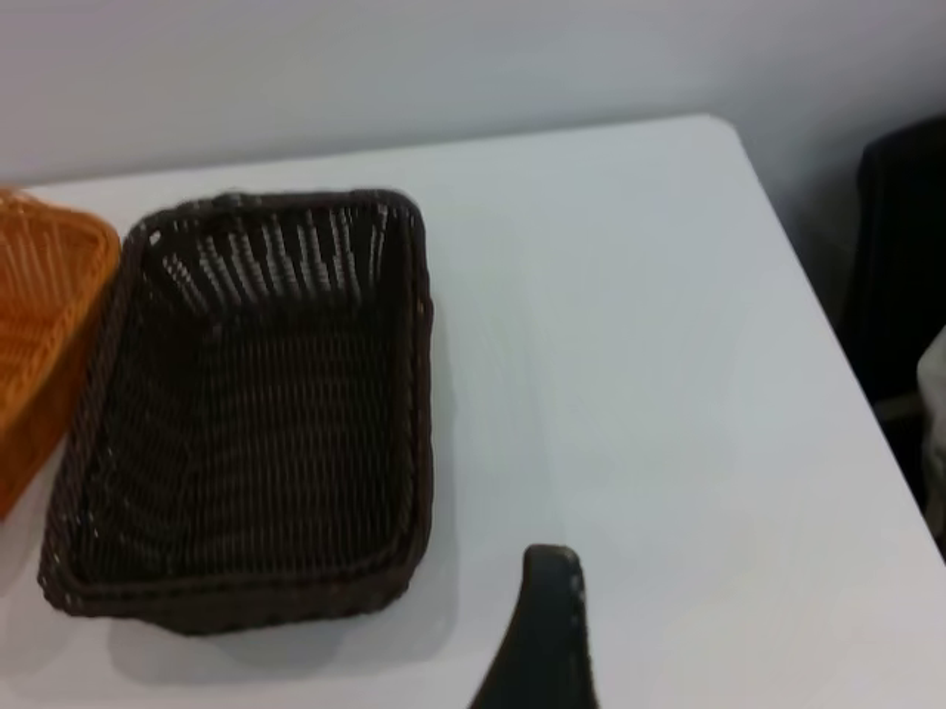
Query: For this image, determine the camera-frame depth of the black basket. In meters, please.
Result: 0.607
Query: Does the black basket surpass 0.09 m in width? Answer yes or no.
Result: yes
